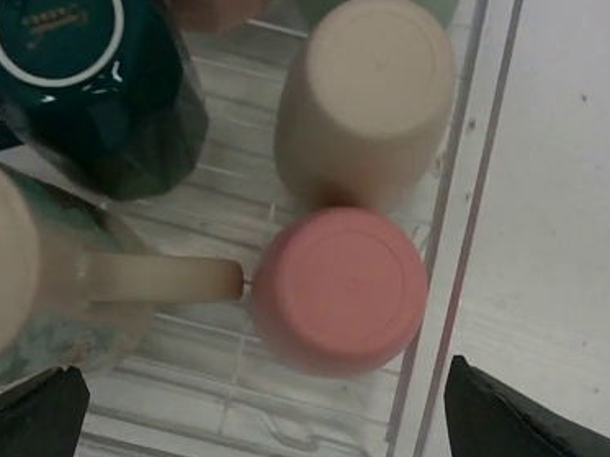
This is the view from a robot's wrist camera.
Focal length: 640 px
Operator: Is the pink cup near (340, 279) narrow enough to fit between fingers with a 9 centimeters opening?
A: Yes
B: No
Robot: A
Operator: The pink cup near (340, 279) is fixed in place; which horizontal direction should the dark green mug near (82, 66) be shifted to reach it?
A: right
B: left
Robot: A
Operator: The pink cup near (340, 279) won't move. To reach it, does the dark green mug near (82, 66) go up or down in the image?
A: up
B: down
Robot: B
